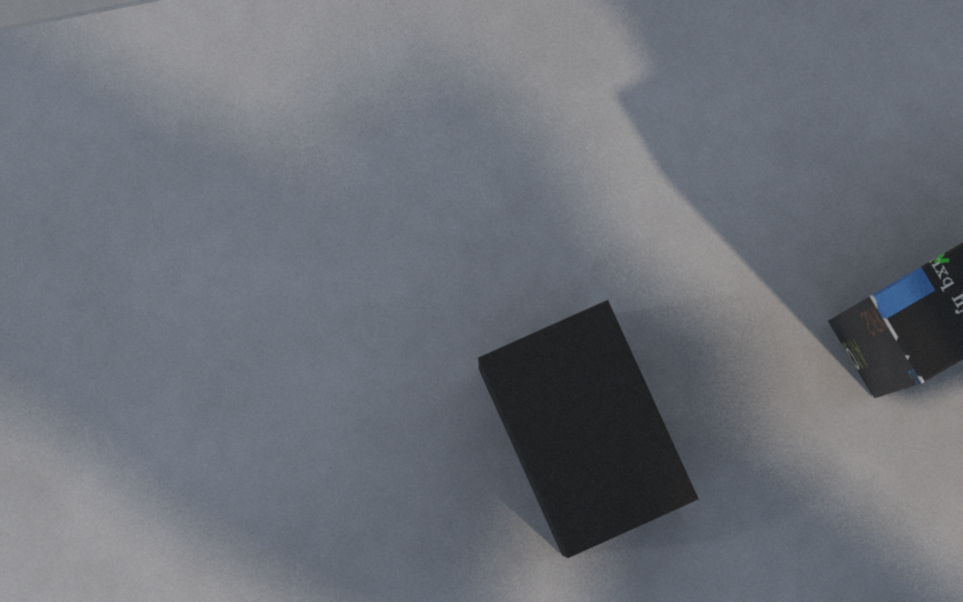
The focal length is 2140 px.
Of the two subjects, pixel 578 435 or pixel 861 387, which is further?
pixel 861 387

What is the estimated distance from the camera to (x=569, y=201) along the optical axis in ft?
2.196

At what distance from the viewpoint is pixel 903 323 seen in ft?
1.935

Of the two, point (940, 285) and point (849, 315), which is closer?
point (940, 285)

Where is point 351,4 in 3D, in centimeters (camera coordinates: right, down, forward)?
(-4.1, -9.4, 67.6)

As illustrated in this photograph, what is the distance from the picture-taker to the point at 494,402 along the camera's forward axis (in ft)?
2.134

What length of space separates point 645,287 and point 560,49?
3.15 inches

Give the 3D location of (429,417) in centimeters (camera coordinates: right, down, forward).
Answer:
(-1.6, 3.6, 66.3)

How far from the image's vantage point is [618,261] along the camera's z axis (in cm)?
66.7

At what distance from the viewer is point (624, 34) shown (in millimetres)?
675

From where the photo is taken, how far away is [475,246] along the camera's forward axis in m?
0.668

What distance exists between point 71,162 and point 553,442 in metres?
0.181

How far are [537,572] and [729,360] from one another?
0.290 ft

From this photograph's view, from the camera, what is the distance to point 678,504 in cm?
60.8

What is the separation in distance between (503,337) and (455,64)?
0.287 feet

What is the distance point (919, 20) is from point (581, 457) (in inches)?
7.25

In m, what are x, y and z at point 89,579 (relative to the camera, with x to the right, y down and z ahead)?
(-0.120, 0.086, 0.658)

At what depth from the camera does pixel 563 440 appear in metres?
0.610

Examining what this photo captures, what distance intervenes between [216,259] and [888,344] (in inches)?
8.24

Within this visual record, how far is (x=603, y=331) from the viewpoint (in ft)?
2.012
